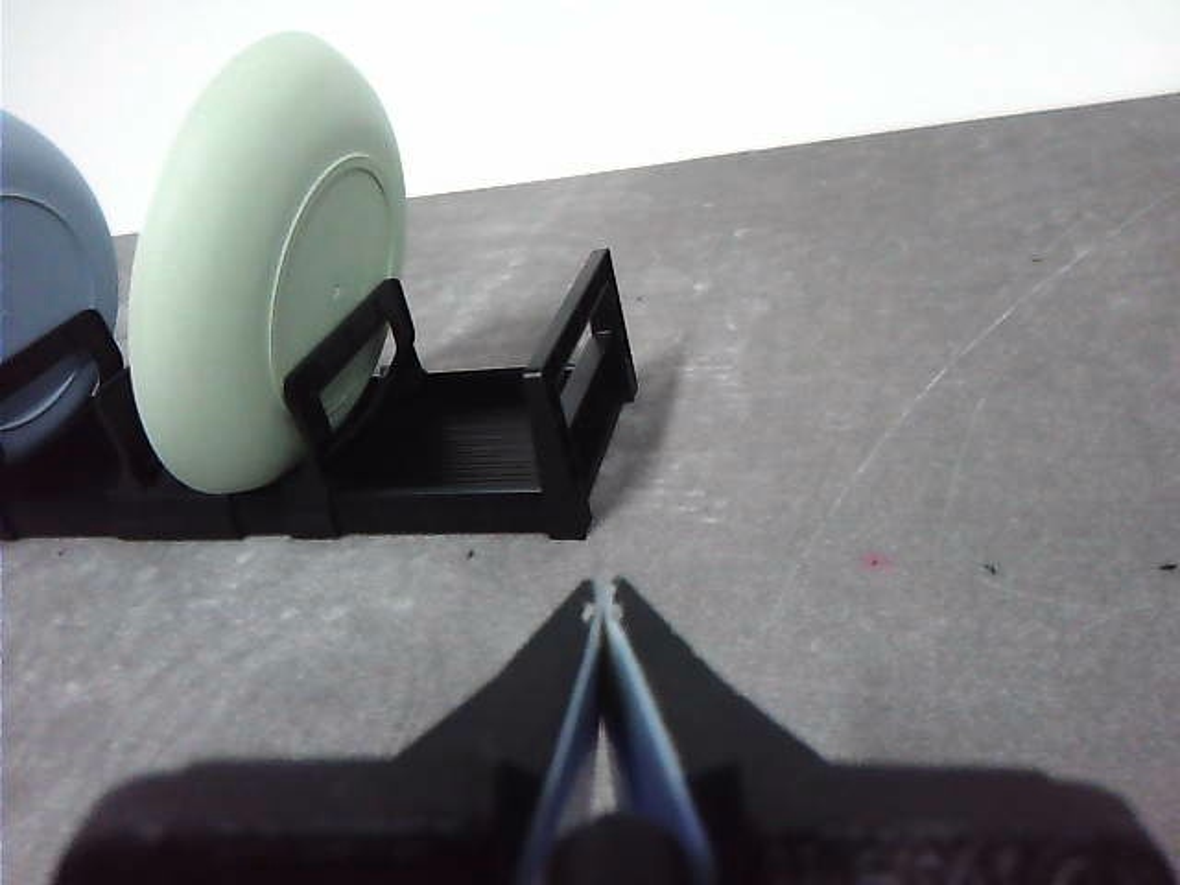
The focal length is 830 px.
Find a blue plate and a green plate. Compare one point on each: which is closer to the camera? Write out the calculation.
Blue plate: pixel (59, 271), depth ≈ 44.5 cm
Green plate: pixel (277, 220), depth ≈ 30.0 cm
Depths: 30.0 < 44.5
Closer to the camera: green plate
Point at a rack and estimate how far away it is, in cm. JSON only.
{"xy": [489, 450], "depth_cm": 39.2}
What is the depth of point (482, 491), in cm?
34.5
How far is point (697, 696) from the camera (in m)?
0.091
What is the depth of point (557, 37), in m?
0.724
